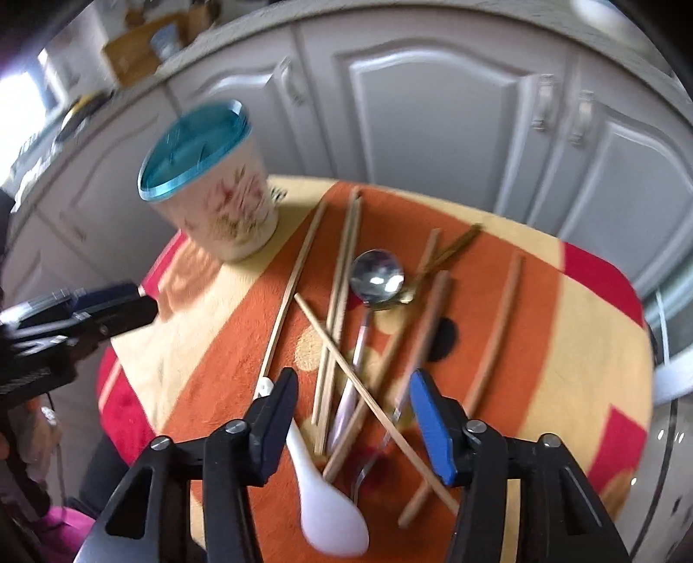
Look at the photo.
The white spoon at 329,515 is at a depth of 131 mm.
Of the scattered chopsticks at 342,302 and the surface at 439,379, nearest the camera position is the surface at 439,379.
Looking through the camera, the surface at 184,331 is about 232 mm away.
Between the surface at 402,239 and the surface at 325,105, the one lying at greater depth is the surface at 325,105.
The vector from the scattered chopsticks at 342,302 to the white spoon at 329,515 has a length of 157 mm.
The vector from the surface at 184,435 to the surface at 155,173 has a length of 251 mm.
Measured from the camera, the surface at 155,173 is 190 mm away.
